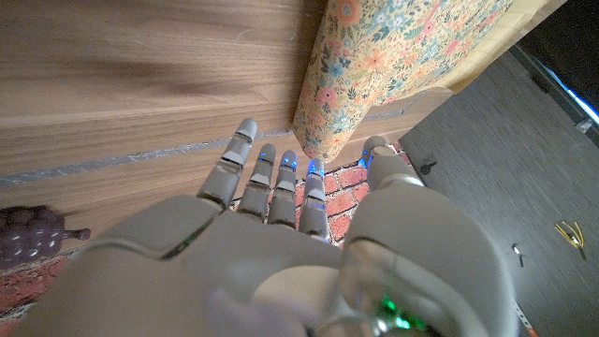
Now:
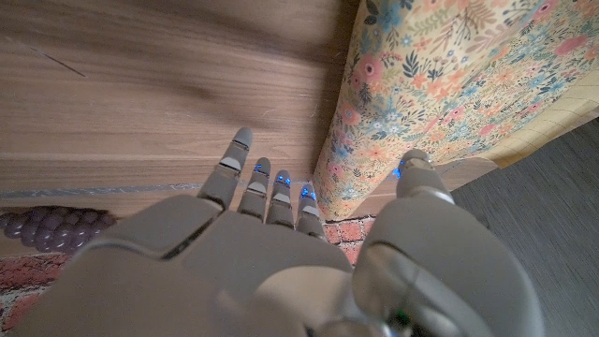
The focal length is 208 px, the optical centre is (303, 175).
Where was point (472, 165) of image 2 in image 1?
[430, 97]
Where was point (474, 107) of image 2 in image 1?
[445, 20]
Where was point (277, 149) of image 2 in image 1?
[254, 90]
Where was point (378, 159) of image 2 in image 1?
[376, 71]
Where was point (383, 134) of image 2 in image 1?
[385, 32]
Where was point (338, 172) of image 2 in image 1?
[330, 99]
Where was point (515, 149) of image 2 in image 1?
[467, 71]
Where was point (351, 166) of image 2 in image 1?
[345, 86]
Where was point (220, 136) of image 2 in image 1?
[185, 75]
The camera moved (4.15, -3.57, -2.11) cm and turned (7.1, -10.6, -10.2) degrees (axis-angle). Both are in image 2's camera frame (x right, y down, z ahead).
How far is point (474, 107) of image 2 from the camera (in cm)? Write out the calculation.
Same point in image 1: (445, 20)
Lens distortion: small, but non-square pixels can throw off triangulation
Estimated depth: about 28.9 cm
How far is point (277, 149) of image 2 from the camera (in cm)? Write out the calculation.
Same point in image 1: (254, 90)
Lens distortion: small, but non-square pixels can throw off triangulation
Estimated depth: about 30.2 cm
